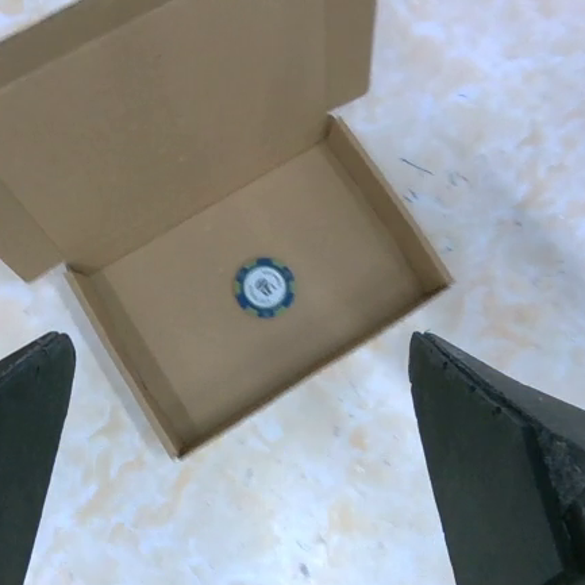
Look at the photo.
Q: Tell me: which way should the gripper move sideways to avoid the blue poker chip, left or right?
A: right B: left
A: B
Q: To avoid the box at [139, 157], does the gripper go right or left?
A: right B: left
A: A
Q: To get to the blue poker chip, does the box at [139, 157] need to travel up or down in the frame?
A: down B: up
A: A
